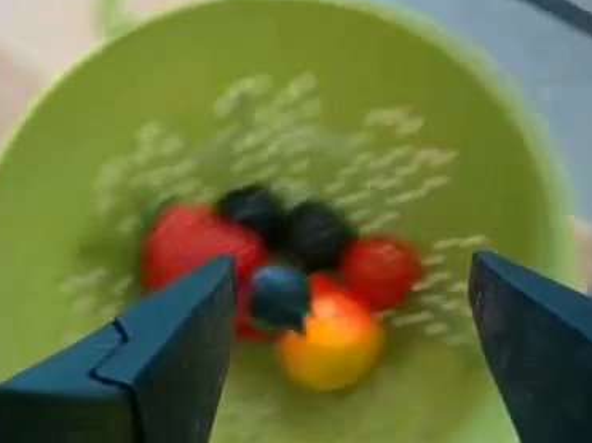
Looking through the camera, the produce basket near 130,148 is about 6.9 in away.
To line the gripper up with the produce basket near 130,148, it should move 2.9 in to the left and 0.4 in up.
